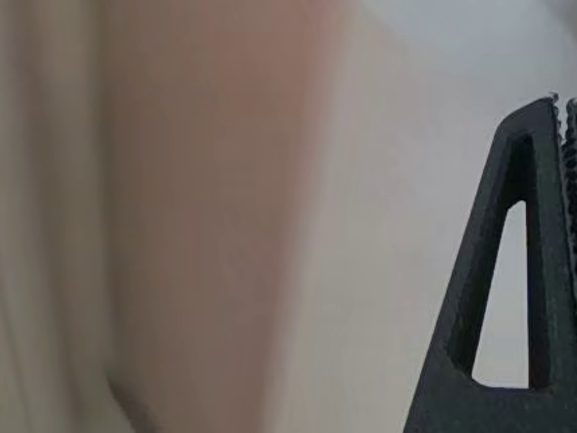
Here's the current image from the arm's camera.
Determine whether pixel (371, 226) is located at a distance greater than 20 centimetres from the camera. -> Yes.
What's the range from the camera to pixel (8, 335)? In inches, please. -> About 32 inches.
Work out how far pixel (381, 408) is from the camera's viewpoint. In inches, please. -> About 14 inches.
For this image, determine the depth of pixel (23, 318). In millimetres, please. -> About 809 millimetres.
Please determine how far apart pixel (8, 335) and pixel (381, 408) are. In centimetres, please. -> About 54 centimetres.
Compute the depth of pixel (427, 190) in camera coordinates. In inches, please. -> About 10 inches.
